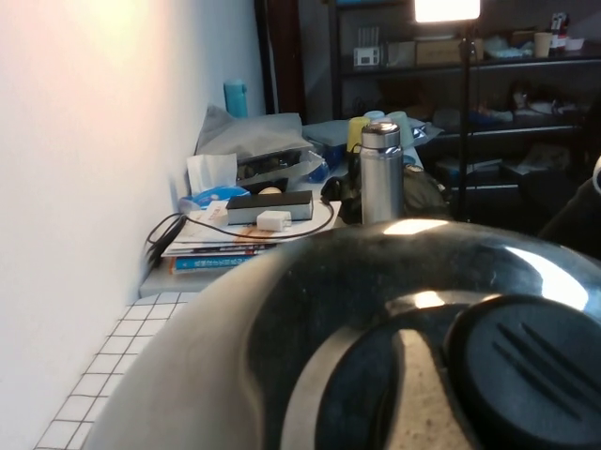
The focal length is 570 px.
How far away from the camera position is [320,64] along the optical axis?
12.462ft

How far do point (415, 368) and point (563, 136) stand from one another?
4311mm

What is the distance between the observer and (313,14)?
145.22 inches

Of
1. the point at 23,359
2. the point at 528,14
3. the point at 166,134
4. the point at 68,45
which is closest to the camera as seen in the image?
the point at 23,359

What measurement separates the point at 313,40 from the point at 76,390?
3.28 metres

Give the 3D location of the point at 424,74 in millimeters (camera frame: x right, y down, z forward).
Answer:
(844, -1049, 3762)

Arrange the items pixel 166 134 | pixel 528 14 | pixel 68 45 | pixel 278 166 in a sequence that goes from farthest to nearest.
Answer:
1. pixel 528 14
2. pixel 278 166
3. pixel 166 134
4. pixel 68 45

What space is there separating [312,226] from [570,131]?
3.27m

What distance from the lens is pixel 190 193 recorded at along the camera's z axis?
62.21 inches

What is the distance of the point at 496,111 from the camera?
4.00m

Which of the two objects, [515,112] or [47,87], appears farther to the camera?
[515,112]

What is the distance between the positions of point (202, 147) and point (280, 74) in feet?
6.48

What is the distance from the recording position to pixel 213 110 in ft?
6.56

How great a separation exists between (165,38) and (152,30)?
107 mm

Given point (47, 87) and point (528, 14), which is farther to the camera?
point (528, 14)

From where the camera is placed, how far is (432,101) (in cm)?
397.1

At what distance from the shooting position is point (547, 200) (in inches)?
118.75

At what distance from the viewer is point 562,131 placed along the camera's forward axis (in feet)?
12.89

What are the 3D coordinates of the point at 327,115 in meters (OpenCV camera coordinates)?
(0.209, -0.812, 3.916)

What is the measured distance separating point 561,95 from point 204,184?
3.22m

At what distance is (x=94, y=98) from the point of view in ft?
3.31

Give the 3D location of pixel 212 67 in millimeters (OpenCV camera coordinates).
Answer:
(-301, -595, 2036)
